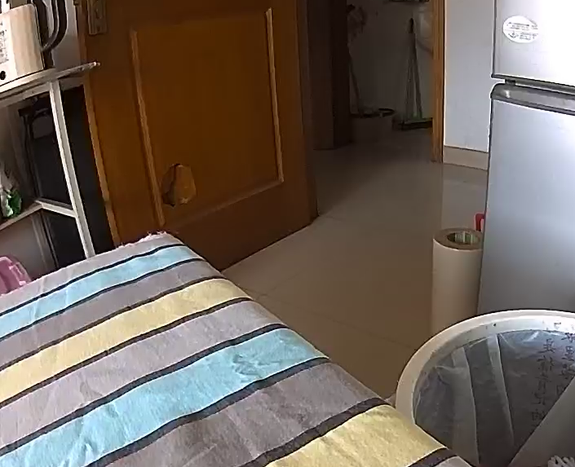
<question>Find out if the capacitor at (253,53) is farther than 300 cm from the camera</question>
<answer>The camera can't see the capacitor from here.</answer>
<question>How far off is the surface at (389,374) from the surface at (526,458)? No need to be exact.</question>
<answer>Straight line: 65 cm.</answer>
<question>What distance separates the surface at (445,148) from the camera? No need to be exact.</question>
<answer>About 264 cm.</answer>
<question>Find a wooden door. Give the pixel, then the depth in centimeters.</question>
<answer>(190,15), 133 cm</answer>
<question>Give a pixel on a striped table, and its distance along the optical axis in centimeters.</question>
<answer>(19,438), 26 cm</answer>
